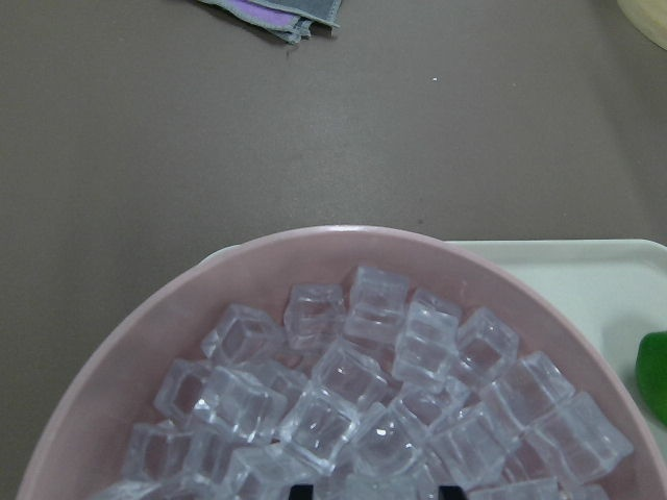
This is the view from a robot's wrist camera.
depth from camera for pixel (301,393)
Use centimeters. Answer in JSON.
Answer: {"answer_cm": 18.5}
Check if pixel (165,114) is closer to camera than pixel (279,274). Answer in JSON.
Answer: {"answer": false}
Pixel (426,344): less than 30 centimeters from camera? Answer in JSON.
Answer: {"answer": true}
